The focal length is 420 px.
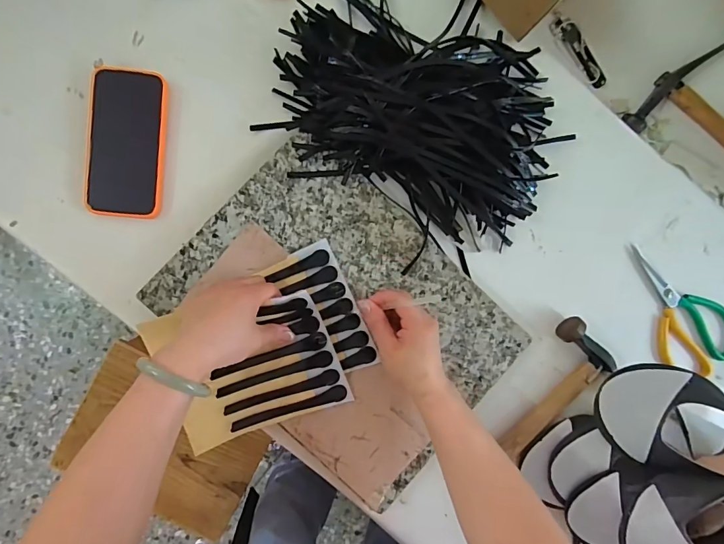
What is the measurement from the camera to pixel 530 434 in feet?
1.682

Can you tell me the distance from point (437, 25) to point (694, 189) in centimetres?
40.4

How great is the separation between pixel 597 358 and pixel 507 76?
14.51 inches

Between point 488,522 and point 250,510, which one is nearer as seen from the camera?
point 488,522

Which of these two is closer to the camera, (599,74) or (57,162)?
(57,162)

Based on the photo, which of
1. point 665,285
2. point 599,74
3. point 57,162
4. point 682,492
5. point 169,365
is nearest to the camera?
point 169,365

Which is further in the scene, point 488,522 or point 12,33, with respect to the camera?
point 12,33

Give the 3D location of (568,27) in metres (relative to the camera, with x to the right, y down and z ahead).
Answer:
(0.290, -0.343, 0.603)

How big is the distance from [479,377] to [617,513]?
212 millimetres

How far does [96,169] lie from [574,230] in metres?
0.587

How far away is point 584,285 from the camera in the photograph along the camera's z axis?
553 mm

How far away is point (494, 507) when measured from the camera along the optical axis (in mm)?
385

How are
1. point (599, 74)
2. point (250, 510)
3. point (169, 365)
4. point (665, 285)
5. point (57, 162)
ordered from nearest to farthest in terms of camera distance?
point (169, 365), point (57, 162), point (665, 285), point (599, 74), point (250, 510)

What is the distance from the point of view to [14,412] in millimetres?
1108

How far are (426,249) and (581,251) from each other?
0.709 ft

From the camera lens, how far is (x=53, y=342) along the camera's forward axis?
1.128 metres

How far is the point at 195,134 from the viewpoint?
19.58 inches

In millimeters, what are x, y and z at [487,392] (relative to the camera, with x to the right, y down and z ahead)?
(157, 152, 519)

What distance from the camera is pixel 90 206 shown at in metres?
0.481

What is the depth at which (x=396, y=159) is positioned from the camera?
48.8 centimetres

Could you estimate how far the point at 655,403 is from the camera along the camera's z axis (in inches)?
18.56

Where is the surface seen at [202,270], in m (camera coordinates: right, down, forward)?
(-0.181, -0.001, 0.471)

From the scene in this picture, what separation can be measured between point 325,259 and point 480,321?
0.202m
